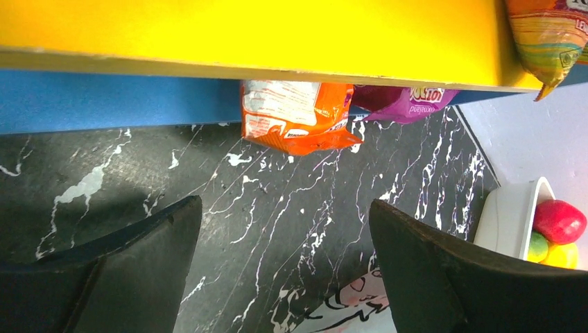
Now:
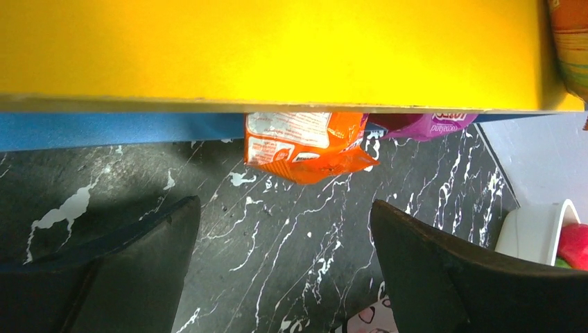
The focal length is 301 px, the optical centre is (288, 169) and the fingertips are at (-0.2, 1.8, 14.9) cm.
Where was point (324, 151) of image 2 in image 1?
[312, 128]
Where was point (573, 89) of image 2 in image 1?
[527, 67]
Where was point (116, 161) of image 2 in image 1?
[126, 143]
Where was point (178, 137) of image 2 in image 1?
[180, 121]
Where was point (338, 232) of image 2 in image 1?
[328, 208]
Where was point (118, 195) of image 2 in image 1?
[128, 174]
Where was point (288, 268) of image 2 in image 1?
[284, 242]
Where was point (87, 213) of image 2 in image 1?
[102, 190]
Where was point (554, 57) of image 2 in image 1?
[511, 39]
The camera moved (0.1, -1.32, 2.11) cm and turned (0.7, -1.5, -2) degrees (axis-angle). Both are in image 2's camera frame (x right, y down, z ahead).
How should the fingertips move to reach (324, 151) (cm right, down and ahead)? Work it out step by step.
Match in image 1: (312, 128)
Lens distortion: small
Corrected for the turn = (312, 128) rotated by (-0.7, 1.5, 2) degrees = (321, 133)
Parallax in y = 133 − 151 = -18 px
Pixels from centre = 133 − 169 = -36 px
Depth = (focal length × move down − pixels from centre × move ahead) / parallax = (301 × (-1.32) − (-36) × 2.11) / (-18) = (-397.32 − (-75.96)) / (-18) = -321.36 / (-18) = 17.9 cm
Right of the camera = (x − centre x) × depth / focal length = (324 − 288) × 17.9 / 301 = 2.1 cm
Down from the camera = (y − centre y) × depth / focal length = (151 − 169) × 17.9 / 301 = -1.1 cm
Offset = (right, down, depth) − fingertips = (2.1, -1.1, 17.9) − (-0.2, 1.8, 14.9) = (2.3, -2.9, 3.0) cm
Between the fingers? no
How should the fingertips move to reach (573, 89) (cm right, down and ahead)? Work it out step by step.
Match in image 1: (527, 67)
Lens distortion: small
Corrected for the turn = (527, 67) rotated by (-0.7, 1.5, 2) degrees = (543, 78)
Parallax in x = 543 − 573 = -30 px
Pixels from centre = 543 − 288 = 255 px
Depth = (focal length × move right − pixels from centre × move ahead) / parallax = (301 × 0.1 − 255 × 2.11) / (-30) = (30.1 − 538.05) / (-30) = -507.95 / (-30) = 16.9 cm
Right of the camera ≈ 16.2 cm
Down from the camera ≈ -4.5 cm
Offset = (right, down, depth) − fingertips = (16.2, -4.5, 16.9) − (-0.2, 1.8, 14.9) = (16.4, -6.3, 2.0) cm
Between the fingers? no
